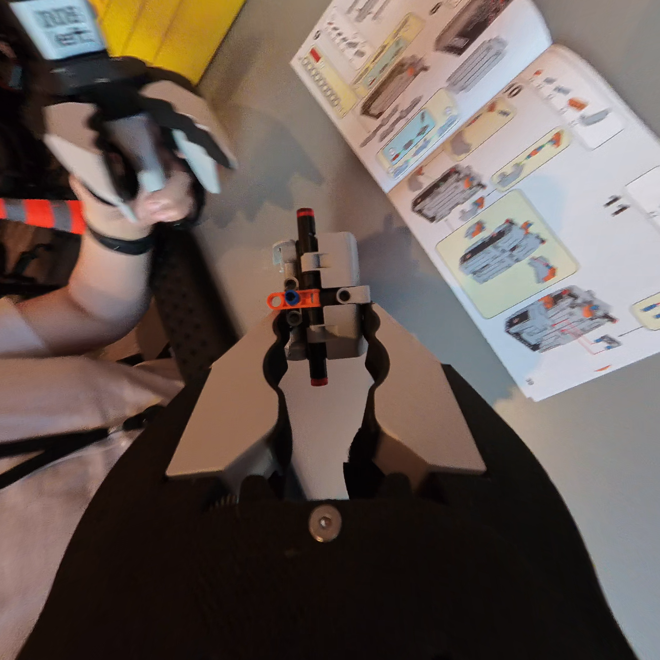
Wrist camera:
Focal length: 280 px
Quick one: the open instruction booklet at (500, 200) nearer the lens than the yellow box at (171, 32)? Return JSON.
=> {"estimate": true}
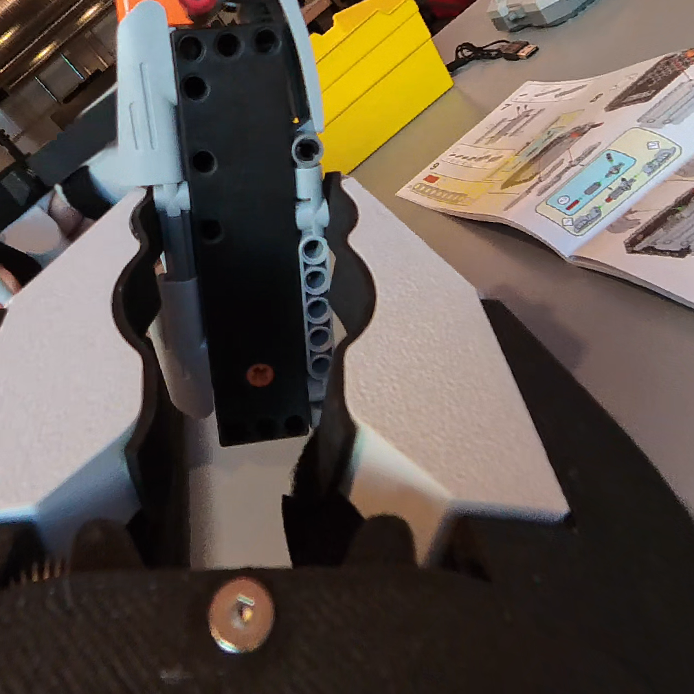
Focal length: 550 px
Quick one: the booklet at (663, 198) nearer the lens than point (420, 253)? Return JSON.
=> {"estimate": false}
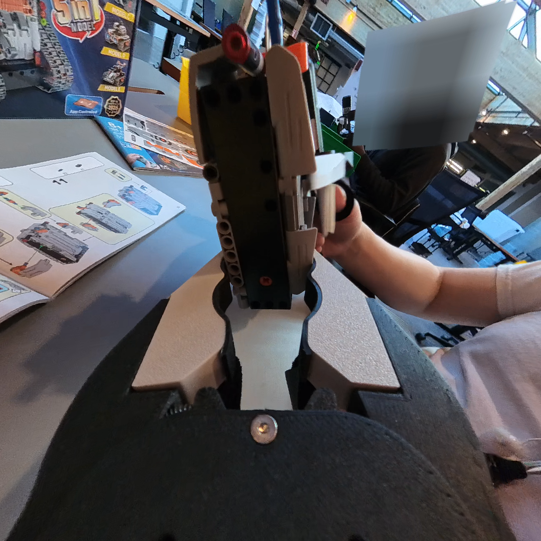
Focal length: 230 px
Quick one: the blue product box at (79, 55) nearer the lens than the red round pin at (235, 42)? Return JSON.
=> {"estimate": false}
